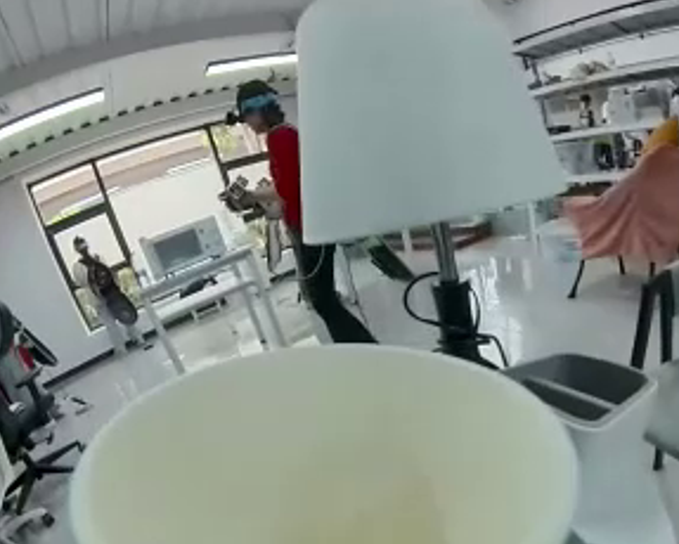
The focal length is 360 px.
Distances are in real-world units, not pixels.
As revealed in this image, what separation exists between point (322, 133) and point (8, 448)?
1.993 m

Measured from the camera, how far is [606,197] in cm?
164.9

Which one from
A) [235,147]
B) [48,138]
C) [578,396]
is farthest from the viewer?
[235,147]

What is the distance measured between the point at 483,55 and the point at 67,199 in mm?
5264

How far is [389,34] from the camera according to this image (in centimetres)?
21.7

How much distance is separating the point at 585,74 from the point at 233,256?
9.814 ft

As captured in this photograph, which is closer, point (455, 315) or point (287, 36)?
point (455, 315)

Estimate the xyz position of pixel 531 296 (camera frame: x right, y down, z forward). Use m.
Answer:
(1.268, 0.122, 2.233)

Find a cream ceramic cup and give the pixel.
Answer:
(322, 530)

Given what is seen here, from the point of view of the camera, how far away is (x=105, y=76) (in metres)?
3.078

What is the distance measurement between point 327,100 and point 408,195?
0.093 meters

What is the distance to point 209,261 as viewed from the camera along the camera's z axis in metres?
2.155

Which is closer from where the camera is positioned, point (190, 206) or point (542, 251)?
point (542, 251)

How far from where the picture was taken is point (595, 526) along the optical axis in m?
0.156

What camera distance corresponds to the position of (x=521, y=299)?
2.251 m

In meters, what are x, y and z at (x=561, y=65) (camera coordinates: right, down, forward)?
(2.100, -2.093, 3.086)

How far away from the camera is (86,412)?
2.430 m

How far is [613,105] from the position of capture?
8.018 feet
